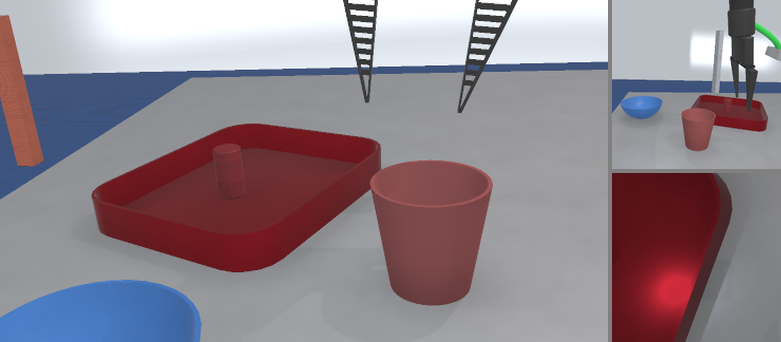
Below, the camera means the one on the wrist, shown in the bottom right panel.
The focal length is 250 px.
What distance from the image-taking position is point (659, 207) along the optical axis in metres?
0.262

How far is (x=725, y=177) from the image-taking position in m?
0.237

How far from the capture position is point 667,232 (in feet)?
0.857

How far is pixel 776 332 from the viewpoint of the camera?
230 millimetres

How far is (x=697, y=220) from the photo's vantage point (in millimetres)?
248
